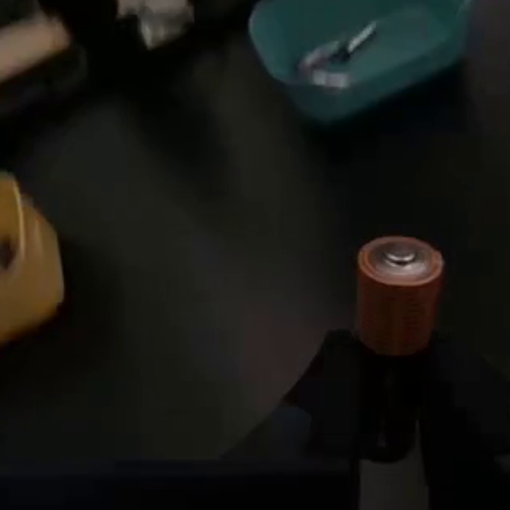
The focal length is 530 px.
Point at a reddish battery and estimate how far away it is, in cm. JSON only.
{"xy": [398, 262], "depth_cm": 8.8}
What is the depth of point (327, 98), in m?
0.379
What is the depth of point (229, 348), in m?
0.342
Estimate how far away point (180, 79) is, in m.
0.485
